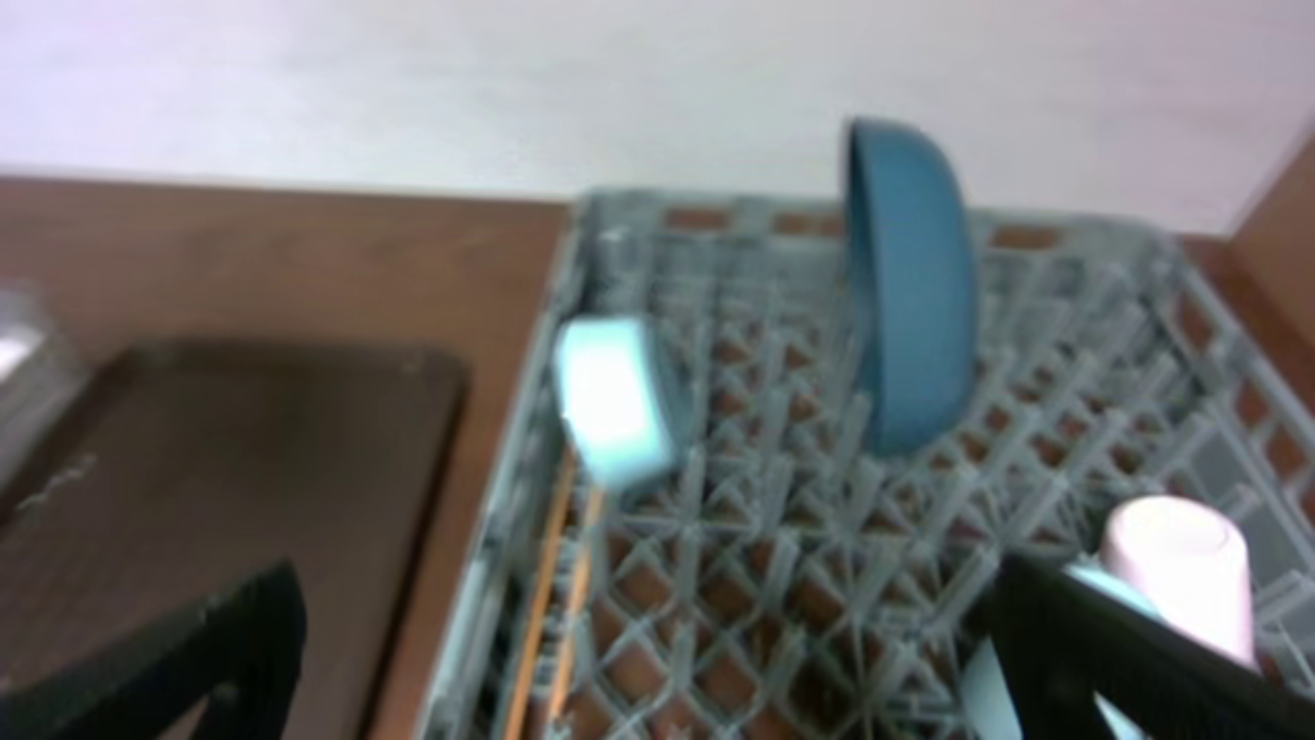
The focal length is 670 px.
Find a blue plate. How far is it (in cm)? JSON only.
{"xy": [907, 216], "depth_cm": 30.5}
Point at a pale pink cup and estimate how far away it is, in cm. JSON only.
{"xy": [1176, 545], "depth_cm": 33.4}
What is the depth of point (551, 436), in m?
0.460
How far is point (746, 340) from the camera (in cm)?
56.8
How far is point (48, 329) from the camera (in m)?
0.587
